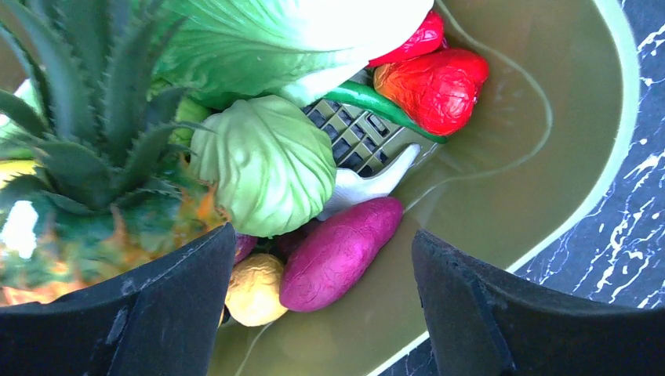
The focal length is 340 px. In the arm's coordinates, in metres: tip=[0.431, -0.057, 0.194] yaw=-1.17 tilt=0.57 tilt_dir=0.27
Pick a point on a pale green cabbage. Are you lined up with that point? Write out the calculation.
Pale green cabbage: pixel (267, 160)
Where the gripper would land: (315, 186)
Gap right in the picture ~ -0.028 m
Gap up in the picture ~ 0.021 m
Picture right, in the arm's axes = (cos(yaw), sin(yaw)) = (cos(-1.17), sin(-1.17)) = (0.390, -0.921)
Picture up, in the arm's axes = (-sin(yaw), cos(yaw)) = (0.921, 0.390)
Move = gap right * picture right + gap up * picture up = -0.028 * (0.390, -0.921) + 0.021 * (0.921, 0.390) = (0.008, 0.034) m
Goal = tip + move = (0.431, -0.057) + (0.008, 0.034) = (0.439, -0.023) m
Distance to move = sqrt(0.008**2 + 0.034**2) = 0.035 m
Lined up (within 0.02 m)? 0.035 >= 0.02, so no
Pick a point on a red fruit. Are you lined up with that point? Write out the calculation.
Red fruit: pixel (433, 82)
Where the gripper would land: (315, 186)
Gap right in the picture ~ 0.078 m
Gap up in the picture ~ 0.064 m
Picture right, in the arm's axes = (cos(yaw), sin(yaw)) = (cos(-1.17), sin(-1.17)) = (0.390, -0.921)
Picture up, in the arm's axes = (-sin(yaw), cos(yaw)) = (0.921, 0.390)
Move = gap right * picture right + gap up * picture up = 0.078 * (0.390, -0.921) + 0.064 * (0.921, 0.390) = (0.089, -0.047) m
Goal = tip + move = (0.431, -0.057) + (0.089, -0.047) = (0.520, -0.104) m
Distance to move = sqrt(0.089**2 + (-0.047)**2) = 0.101 m
Lined up (within 0.02 m)? 0.101 >= 0.02, so no
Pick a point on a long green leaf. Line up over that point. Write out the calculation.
Long green leaf: pixel (72, 115)
Where the gripper would land: (315, 186)
Gap right in the picture ~ -0.088 m
Gap up in the picture ~ 0.054 m
Picture right, in the arm's axes = (cos(yaw), sin(yaw)) = (cos(-1.17), sin(-1.17)) = (0.390, -0.921)
Picture up, in the arm's axes = (-sin(yaw), cos(yaw)) = (0.921, 0.390)
Move = gap right * picture right + gap up * picture up = -0.088 * (0.390, -0.921) + 0.054 * (0.921, 0.390) = (0.015, 0.102) m
Goal = tip + move = (0.431, -0.057) + (0.015, 0.102) = (0.446, 0.045) m
Distance to move = sqrt(0.015**2 + 0.102**2) = 0.103 m
Lined up to begin with (within 0.02 m)? 0.103 >= 0.02, so no
